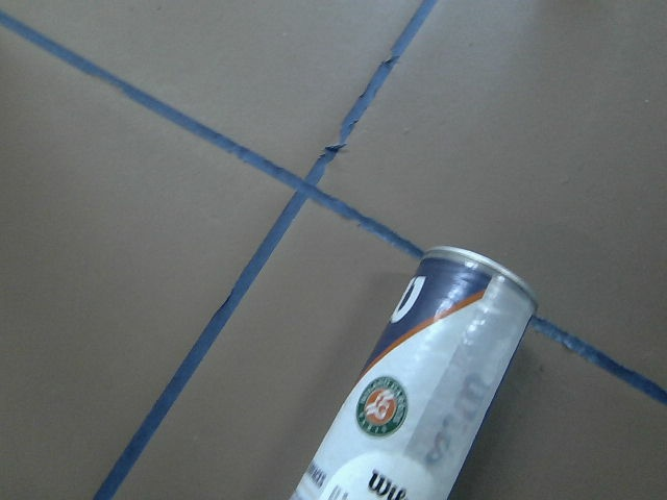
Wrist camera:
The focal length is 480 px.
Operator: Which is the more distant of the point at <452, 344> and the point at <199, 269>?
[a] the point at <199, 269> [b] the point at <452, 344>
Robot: a
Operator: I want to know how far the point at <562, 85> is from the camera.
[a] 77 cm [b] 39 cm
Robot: b
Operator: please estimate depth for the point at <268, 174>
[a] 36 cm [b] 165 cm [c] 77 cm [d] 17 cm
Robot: a
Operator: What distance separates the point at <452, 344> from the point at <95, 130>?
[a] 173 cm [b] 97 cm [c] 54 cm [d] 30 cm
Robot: d
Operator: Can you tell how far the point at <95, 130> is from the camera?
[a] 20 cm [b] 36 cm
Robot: b
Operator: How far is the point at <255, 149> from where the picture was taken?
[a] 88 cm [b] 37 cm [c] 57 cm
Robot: b
